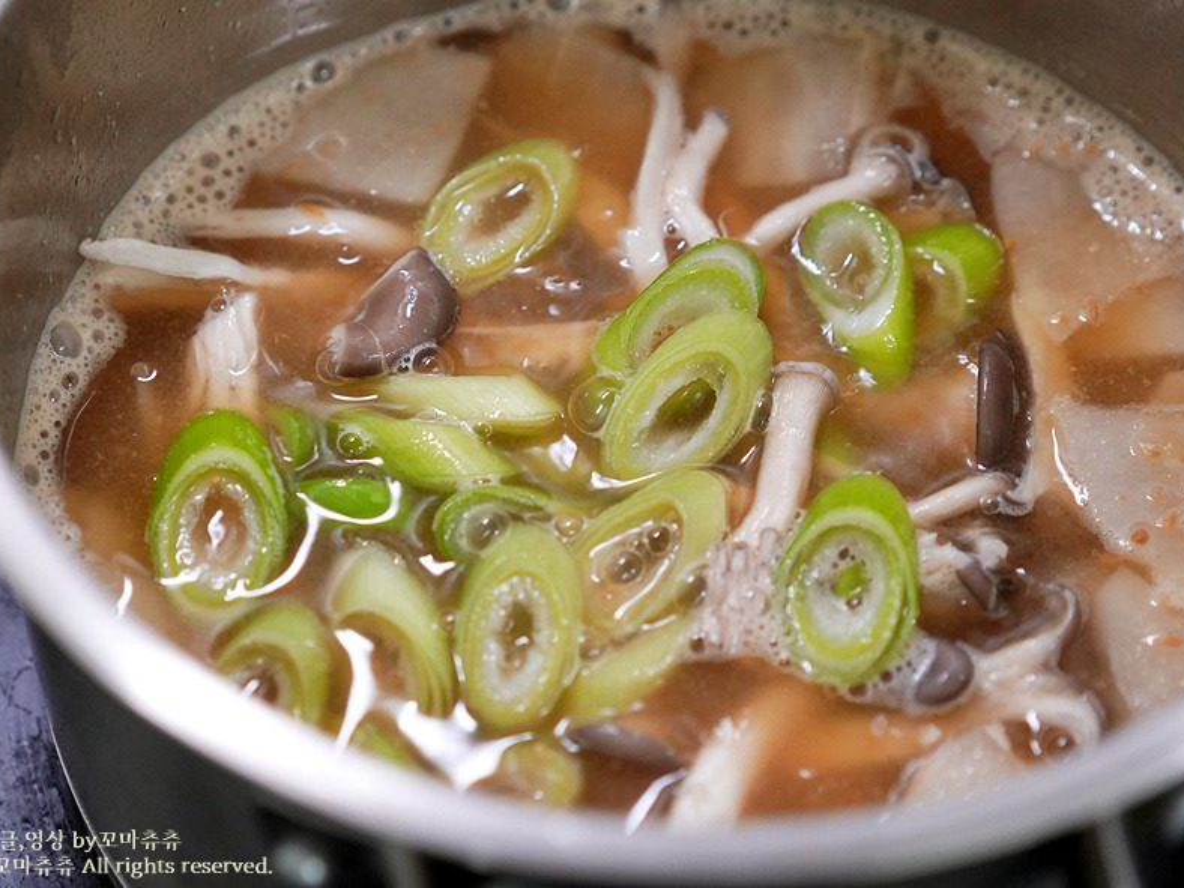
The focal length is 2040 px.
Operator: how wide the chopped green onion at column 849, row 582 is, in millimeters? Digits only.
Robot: 18
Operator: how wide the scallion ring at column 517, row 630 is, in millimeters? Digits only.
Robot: 16
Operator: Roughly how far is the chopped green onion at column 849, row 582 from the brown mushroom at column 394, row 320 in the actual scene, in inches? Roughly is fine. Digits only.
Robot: 3
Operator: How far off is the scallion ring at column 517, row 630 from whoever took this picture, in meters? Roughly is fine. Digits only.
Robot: 0.26
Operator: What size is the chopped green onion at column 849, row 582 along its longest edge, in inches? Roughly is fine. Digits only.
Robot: 1
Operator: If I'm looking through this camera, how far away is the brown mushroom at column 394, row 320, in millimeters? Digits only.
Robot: 293
